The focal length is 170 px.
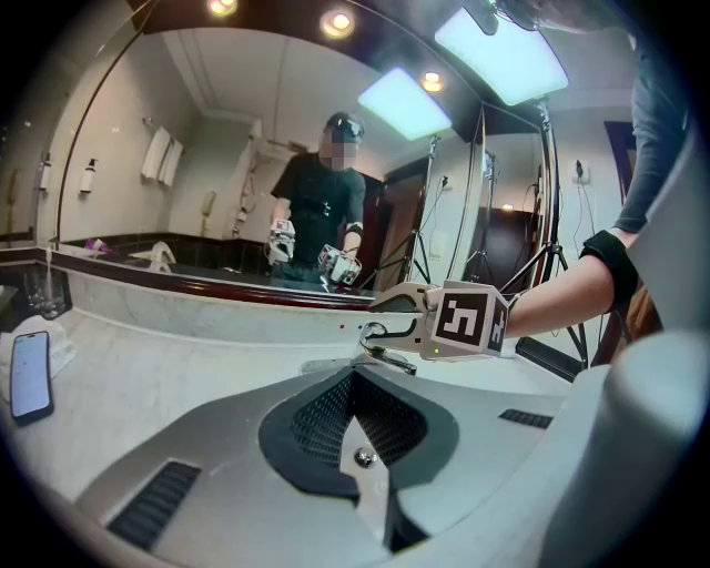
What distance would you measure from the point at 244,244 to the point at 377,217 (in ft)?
5.588

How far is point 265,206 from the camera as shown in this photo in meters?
1.805

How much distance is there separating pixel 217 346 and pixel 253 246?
1977mm

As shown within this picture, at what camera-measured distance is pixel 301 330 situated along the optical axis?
0.364 meters

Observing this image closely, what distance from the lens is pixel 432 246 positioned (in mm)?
1008

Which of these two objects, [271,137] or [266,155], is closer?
[271,137]

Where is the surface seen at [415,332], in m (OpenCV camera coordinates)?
(0.090, 0.069, 0.219)

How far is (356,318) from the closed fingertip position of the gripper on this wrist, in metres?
0.311

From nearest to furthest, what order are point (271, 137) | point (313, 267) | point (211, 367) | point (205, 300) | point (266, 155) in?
1. point (211, 367)
2. point (205, 300)
3. point (313, 267)
4. point (271, 137)
5. point (266, 155)

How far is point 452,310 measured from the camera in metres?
0.162

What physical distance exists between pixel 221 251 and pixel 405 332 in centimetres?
179.7

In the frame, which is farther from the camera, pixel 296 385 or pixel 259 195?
pixel 259 195

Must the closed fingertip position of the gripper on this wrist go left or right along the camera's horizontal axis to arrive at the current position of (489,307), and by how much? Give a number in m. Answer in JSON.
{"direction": "right", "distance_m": 0.121}

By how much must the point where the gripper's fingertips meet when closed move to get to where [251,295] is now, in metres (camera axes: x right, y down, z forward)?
(-0.204, -0.028, 0.189)

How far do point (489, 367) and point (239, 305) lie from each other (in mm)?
730

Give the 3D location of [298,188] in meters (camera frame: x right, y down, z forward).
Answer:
(-0.295, -0.537, 0.850)

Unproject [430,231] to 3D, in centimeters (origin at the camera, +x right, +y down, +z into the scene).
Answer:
(52.6, -34.0, 101.6)

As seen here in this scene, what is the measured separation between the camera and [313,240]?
959mm

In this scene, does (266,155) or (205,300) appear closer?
(205,300)

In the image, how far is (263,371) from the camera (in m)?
0.267

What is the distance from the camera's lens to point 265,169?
1.642 metres

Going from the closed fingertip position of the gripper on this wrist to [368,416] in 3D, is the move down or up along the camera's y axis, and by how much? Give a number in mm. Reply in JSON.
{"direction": "down", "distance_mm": 27}

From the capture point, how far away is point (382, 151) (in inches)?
59.27

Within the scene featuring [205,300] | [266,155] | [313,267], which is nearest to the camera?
[205,300]

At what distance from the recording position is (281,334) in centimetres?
34.7

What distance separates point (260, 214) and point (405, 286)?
2.128 metres

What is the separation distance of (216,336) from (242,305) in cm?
9.5
